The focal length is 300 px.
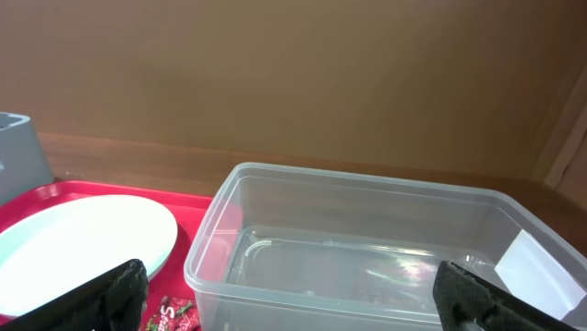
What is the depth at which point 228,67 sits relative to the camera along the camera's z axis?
55.1cm

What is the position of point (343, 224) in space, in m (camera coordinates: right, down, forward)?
(0.061, 0.072, 0.368)

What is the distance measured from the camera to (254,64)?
0.55 metres

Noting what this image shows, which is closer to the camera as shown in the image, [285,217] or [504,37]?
[285,217]

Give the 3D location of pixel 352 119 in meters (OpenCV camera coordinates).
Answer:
(0.115, -0.090, 0.588)

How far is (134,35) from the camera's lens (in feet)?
1.74

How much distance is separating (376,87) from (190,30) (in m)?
0.35

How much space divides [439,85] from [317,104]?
227mm

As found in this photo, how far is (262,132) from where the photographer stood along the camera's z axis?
605mm

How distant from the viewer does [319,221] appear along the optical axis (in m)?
0.37

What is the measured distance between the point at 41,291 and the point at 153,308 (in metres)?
0.11

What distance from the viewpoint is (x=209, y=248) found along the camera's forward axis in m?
0.23

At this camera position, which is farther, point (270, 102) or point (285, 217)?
point (270, 102)

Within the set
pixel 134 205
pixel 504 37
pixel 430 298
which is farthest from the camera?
pixel 504 37

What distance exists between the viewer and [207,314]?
0.21 m

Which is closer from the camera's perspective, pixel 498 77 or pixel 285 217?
pixel 285 217

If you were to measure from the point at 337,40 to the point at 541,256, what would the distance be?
420mm

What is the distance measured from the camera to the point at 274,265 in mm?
343

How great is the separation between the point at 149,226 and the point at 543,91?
697 millimetres

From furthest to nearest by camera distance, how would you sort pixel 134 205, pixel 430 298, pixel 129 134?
pixel 129 134 > pixel 134 205 > pixel 430 298

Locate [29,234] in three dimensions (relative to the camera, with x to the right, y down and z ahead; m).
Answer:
(-0.299, 0.078, 0.334)

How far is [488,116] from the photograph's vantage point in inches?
22.67

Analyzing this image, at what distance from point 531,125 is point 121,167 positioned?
76.8 centimetres
